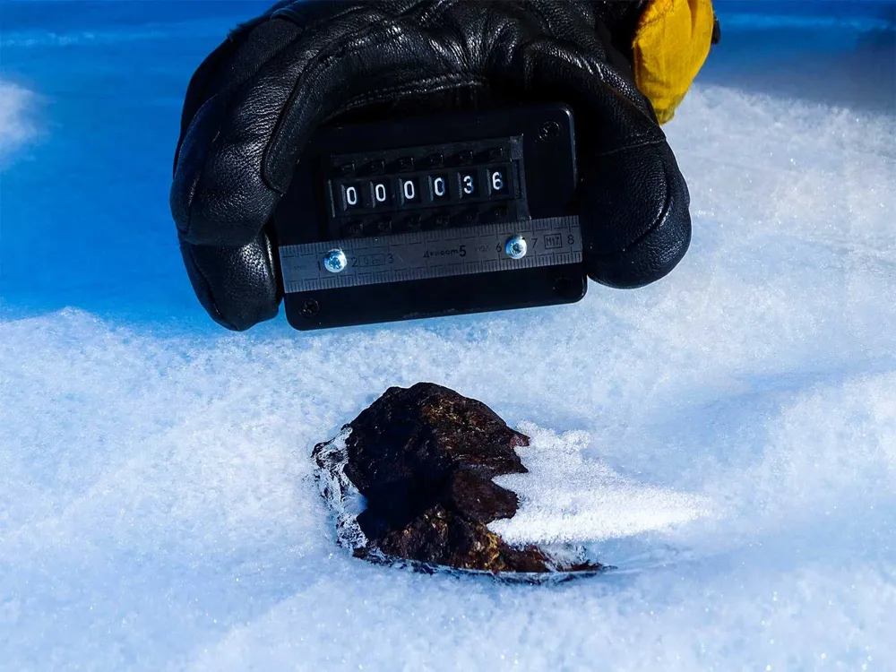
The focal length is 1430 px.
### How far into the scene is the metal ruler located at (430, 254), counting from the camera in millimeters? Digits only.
397

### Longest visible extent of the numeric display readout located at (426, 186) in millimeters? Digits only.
53

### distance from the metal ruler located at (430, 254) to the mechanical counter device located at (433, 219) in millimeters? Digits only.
10

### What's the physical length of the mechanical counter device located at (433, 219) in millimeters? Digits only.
84

